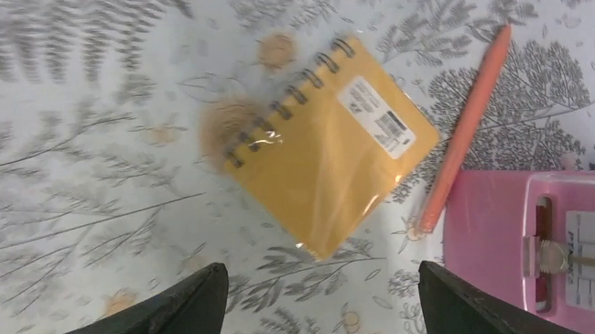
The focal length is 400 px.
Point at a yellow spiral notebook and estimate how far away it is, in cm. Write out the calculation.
Location: (343, 137)
Endpoints: (269, 212), (394, 82)
Size in the image = √((394 - 269)² + (212 - 82)²) = 180 px
Actual size ≈ 10.5 cm
Depth = focal length × actual size / size in the image = 400 × 10.5 / 180 = 23.3 cm
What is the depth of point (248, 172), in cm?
22.2
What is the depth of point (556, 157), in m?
0.26
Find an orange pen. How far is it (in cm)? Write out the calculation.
Location: (461, 137)
Endpoints: (420, 233), (510, 26)
Size in the image = √((510 - 420)² + (233 - 26)²) = 226 px
Actual size ≈ 14.1 cm
Depth = focal length × actual size / size in the image = 400 × 14.1 / 226 = 25.0 cm
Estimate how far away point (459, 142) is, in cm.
24.1
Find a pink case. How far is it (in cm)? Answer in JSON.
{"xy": [493, 197], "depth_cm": 20.5}
